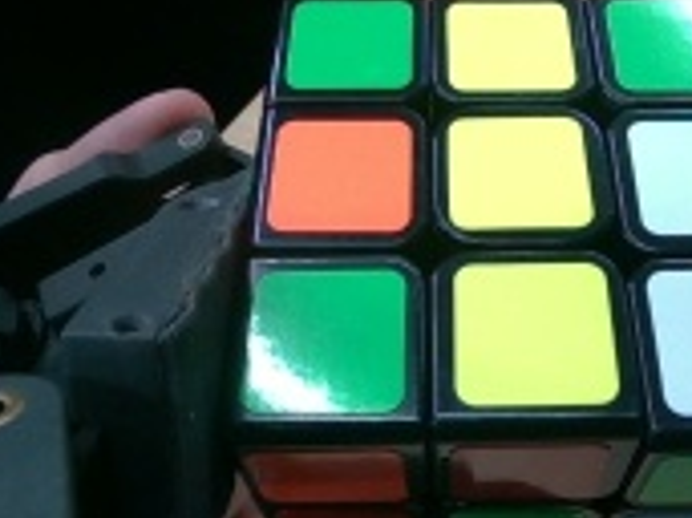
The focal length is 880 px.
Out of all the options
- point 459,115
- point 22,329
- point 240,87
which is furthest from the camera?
point 240,87

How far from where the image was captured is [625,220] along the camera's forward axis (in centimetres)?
8.1

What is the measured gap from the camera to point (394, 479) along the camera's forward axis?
7.9 centimetres

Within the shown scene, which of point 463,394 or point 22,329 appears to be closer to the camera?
point 463,394

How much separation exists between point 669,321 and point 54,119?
1.088 metres

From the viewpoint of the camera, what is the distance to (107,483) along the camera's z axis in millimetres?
69

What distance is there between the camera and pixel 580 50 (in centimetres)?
9.1

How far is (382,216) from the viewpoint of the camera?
8.2cm

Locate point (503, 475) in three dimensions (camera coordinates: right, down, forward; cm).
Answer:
(1.4, 1.9, 7.9)

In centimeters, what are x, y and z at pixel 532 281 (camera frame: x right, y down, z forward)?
(1.7, 0.2, 7.8)

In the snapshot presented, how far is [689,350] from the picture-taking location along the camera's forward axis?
74 millimetres

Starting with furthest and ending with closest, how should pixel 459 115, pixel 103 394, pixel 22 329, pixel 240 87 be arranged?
pixel 240 87 → pixel 22 329 → pixel 459 115 → pixel 103 394

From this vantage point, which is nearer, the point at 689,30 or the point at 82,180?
the point at 689,30

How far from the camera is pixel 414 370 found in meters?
0.075

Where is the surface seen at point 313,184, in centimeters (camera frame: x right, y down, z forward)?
(-0.3, -0.7, 8.5)

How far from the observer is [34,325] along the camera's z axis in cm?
15.5

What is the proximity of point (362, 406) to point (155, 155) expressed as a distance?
106 mm

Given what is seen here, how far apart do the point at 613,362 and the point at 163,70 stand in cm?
112.8

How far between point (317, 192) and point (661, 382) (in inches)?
1.40

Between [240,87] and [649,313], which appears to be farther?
[240,87]

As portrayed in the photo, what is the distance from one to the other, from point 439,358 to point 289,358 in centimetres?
1.3

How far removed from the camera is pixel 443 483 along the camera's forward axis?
80mm

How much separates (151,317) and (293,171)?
0.024m
